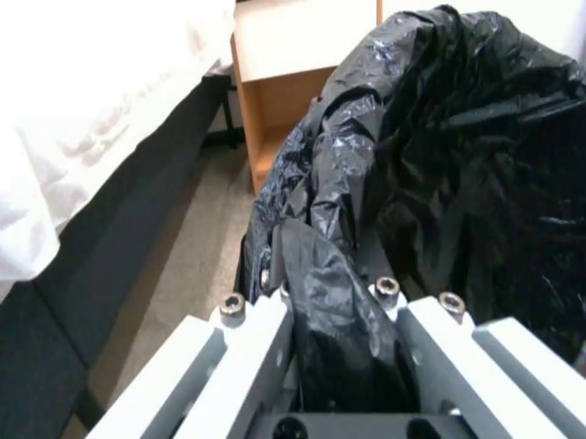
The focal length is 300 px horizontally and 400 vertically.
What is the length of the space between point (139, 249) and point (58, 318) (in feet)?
0.54

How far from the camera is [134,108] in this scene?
404 mm

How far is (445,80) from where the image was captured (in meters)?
0.16

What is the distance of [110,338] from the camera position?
2.114 feet

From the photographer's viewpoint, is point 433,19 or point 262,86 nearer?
point 433,19

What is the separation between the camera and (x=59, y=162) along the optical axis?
261mm

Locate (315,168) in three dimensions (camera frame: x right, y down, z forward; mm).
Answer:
(10, -15, 118)

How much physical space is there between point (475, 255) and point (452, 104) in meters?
0.08

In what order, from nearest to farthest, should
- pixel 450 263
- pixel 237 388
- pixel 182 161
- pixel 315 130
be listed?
pixel 237 388 < pixel 315 130 < pixel 450 263 < pixel 182 161

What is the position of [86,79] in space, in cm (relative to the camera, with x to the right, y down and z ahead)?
(-21.0, -10.8, 30.5)

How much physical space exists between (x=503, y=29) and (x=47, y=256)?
1.113ft

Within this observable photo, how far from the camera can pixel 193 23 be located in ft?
1.80

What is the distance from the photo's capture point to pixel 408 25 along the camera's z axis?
140 mm

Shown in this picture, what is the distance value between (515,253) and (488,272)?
1.7 centimetres

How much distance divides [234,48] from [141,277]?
505mm

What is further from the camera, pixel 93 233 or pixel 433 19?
pixel 93 233

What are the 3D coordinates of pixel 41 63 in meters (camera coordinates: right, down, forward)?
(-0.215, -0.101, 0.255)

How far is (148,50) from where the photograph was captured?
43.4 centimetres

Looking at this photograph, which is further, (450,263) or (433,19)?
(450,263)

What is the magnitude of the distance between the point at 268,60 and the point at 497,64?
2.285 feet

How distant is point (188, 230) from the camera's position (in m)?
0.88

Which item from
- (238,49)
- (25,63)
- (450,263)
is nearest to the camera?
(450,263)

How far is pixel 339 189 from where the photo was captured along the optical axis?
10.7cm
